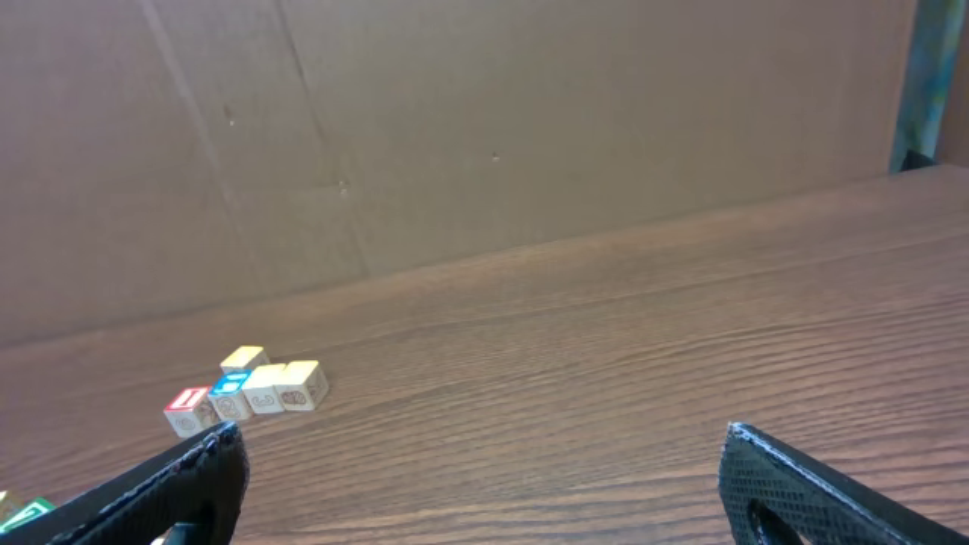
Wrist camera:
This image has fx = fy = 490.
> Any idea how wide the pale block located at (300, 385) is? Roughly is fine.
4 cm.
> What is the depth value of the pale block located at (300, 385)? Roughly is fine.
41 cm.
